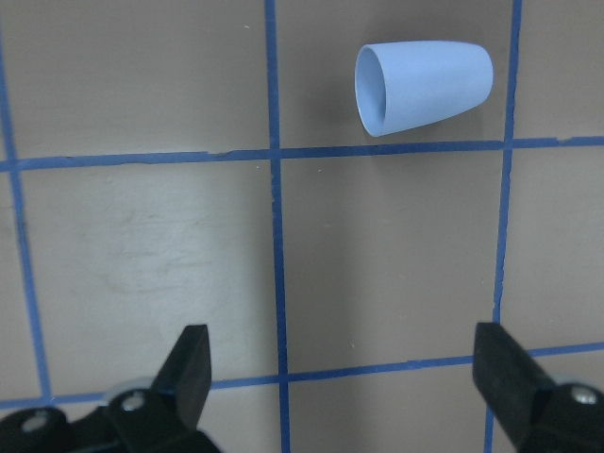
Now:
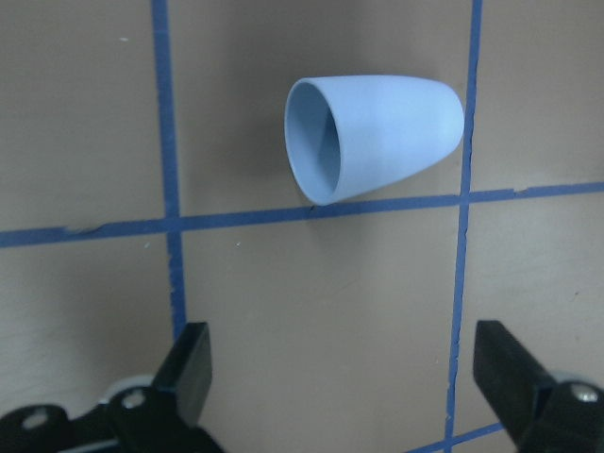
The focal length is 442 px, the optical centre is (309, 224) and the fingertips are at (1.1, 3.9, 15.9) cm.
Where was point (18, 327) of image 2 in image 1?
[176, 216]
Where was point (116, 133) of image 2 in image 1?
[239, 89]
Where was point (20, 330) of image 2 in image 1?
[178, 218]
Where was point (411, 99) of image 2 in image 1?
[446, 57]
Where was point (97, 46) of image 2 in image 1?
[229, 32]
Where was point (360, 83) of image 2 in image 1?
[406, 46]
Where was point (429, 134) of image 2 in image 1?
[458, 86]
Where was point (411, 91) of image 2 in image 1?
[447, 51]
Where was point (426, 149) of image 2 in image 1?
[456, 98]
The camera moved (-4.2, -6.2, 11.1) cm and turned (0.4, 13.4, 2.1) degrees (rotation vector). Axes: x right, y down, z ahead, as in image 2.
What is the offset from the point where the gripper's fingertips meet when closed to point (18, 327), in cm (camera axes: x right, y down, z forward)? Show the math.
Match in image 1: (176, 216)
Lens distortion: small
Without the rotation = (176, 216) rotated by (-0.4, -13.4, -2.1) degrees = (52, 226)
Shift in y = 226 - 327 = -101 px
Pixels from centre = 226 - 224 = 2 px
Depth = (focal length * move down - pixels from centre * move ahead) / shift = (442 * (-6.2) - 2 * 11.1) / (-101) = (-2740.4 - 22.2) / (-101) = -2762.6 / (-101) = 27.4 cm
Right of the camera = (x - centre x) * depth / focal length = (18 - 309) * 27.4 / 442 = -18.0 cm
Down from the camera = (y - centre y) * depth / focal length = (327 - 224) * 27.4 / 442 = 6.4 cm
From the fingertips = (right, down, depth) - fingertips = (-18.0, 6.4, 27.4) - (1.1, 3.9, 15.9) = (-19.1, 2.5, 11.5) cm
Is that point where the fingertips would close? no
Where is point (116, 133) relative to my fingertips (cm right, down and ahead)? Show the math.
Match in image 1: (239, 89)
Lens distortion: small
Without the rotation = (239, 89) rotated by (-0.4, -13.4, -2.1) degrees = (122, 88)
Shift in y = 88 - 133 = -45 px
Pixels from centre = 88 - 224 = -136 px
Depth = (focal length * move down - pixels from centre * move ahead) / shift = (442 * (-6.2) - (-136) * 11.1) / (-45) = (-2740.4 - (-1509.6)) / (-45) = -1230.8 / (-45) = 27.4 cm
Right of the camera = (x - centre x) * depth / focal length = (116 - 309) * 27.4 / 442 = -12.0 cm
Down from the camera = (y - centre y) * depth / focal length = (133 - 224) * 27.4 / 442 = -5.6 cm
From the fingertips = (right, down, depth) - fingertips = (-12.0, -5.6, 27.4) - (1.1, 3.9, 15.9) = (-13.1, -9.5, 11.5) cm
Is that point where the fingertips would close? no
